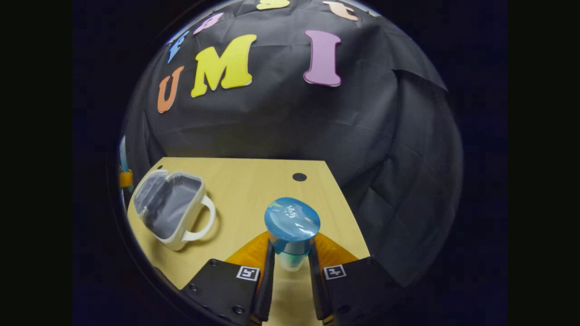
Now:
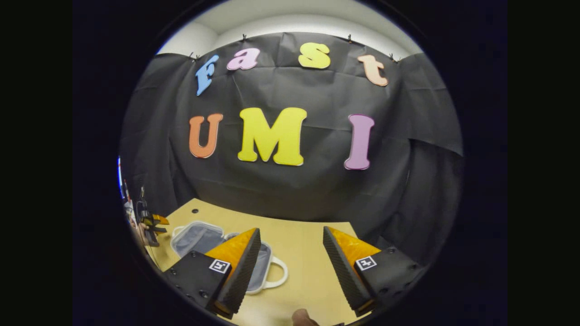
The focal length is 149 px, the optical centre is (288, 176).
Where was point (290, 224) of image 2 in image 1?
[242, 158]
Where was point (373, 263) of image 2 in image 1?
on the gripper
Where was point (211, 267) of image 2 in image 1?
on the gripper
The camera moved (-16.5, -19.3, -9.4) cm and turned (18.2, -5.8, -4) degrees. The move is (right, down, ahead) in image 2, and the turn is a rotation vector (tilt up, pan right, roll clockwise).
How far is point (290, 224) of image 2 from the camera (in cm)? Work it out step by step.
Match in image 1: (242, 158)
Lens distortion: too large to triangulate
Estimated depth ≈ 80.8 cm
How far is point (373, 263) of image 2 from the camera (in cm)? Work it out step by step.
Match in image 1: it moves with the camera, so can't triangulate
Estimated depth ≈ 6.7 cm
